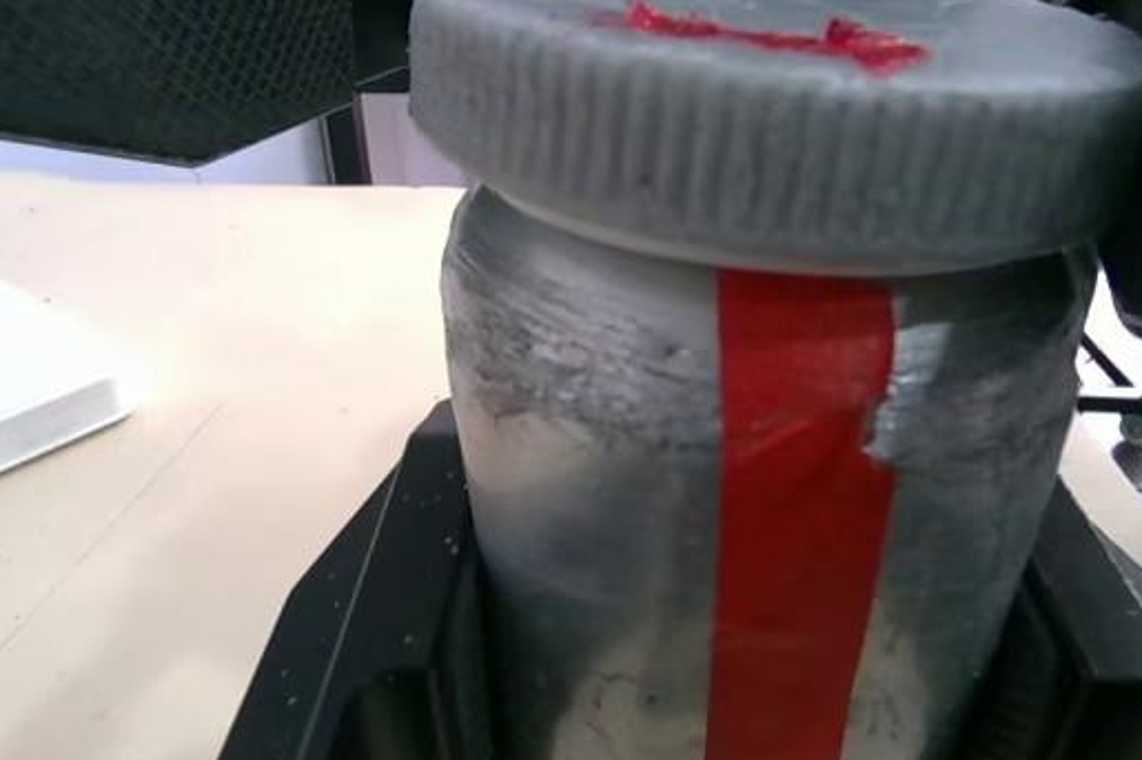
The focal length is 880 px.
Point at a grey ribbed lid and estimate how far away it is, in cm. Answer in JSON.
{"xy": [987, 151], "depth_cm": 5.2}
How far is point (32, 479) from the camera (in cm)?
35.0
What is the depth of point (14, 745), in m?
0.239
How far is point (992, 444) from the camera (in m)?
0.056
